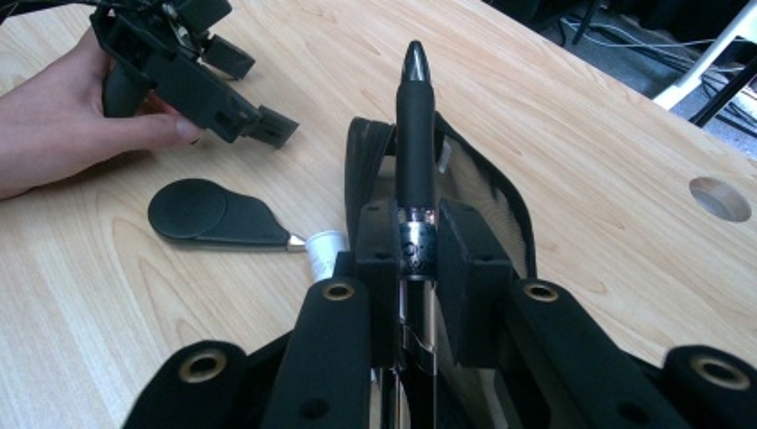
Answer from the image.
(1) Switching this landscape shot to portrait by rotating it 90 degrees to the right, is the black teardrop-shaped fob below or above the small white cap at x=327, y=243?
Solution: above
(2) To widen the gap between the black teardrop-shaped fob and the small white cap at x=327, y=243 by moving only the small white cap at x=327, y=243, should it be shoved left or right in the image?
Solution: right
(3) Counting pixel rows from the top of the image, which of the black pouch or the black teardrop-shaped fob has the lower row index?
Solution: the black pouch
